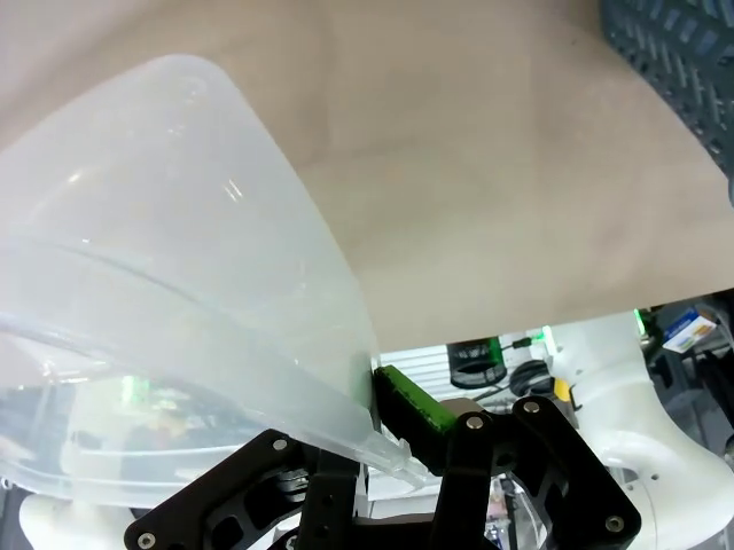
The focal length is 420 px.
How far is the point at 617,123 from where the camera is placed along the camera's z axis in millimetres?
209

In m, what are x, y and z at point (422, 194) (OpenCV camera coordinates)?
(0.034, -0.055, 0.253)

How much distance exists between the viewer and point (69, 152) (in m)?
0.180

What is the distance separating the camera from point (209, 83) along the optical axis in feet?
0.595

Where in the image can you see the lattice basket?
(677, 69)

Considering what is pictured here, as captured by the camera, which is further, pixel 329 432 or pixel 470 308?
pixel 470 308

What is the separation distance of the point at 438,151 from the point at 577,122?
0.087 meters

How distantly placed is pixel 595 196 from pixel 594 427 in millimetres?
301

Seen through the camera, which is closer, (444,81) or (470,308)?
(444,81)

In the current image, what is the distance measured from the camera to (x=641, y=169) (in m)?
0.233

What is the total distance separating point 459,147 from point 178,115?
0.155 m

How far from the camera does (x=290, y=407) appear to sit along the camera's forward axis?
3.43 inches

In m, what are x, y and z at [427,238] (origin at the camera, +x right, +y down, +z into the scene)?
(0.041, -0.030, 0.282)

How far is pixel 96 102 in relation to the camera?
17.5cm

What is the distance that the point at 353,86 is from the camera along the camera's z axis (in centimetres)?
19.7

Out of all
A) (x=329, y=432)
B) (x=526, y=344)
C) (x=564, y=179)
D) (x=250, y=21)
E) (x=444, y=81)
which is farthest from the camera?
(x=526, y=344)

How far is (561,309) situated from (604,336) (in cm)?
15.6

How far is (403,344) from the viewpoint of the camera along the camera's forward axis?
0.383 meters
